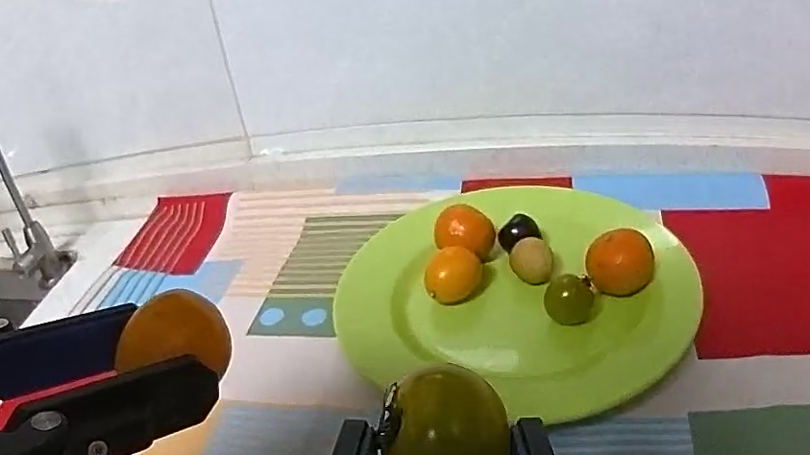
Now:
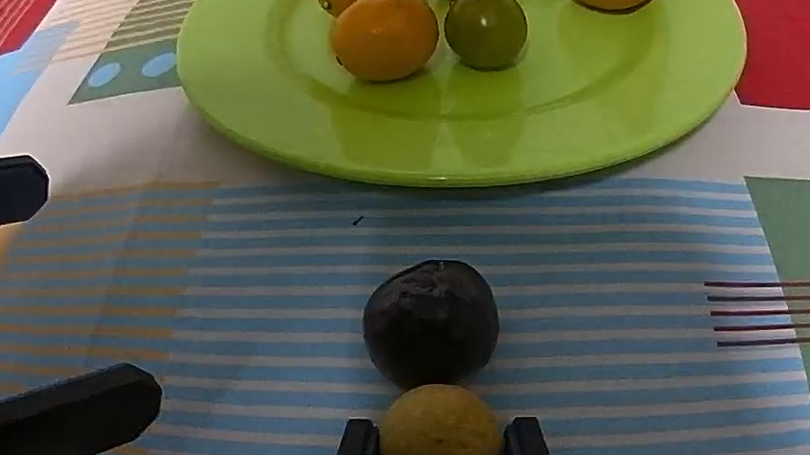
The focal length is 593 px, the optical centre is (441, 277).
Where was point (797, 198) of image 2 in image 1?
[723, 423]
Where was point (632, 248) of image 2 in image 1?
out of view
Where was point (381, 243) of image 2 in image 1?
hidden
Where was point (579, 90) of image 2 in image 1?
[587, 360]
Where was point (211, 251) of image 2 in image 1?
hidden
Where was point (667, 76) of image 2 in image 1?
[642, 349]
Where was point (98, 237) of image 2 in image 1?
[284, 434]
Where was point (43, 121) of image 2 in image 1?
hidden
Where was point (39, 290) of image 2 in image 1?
out of view
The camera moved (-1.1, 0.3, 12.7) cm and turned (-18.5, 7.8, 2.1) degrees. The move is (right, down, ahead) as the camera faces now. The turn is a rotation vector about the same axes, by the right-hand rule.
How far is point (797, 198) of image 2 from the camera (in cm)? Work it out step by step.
Same point in image 1: (723, 423)
Lens distortion: too large to triangulate
Depth by eye ≈ 16.5 cm
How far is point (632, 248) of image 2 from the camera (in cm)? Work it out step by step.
Same point in image 1: out of view, so can't triangulate
Depth by eye ≈ 15.7 cm
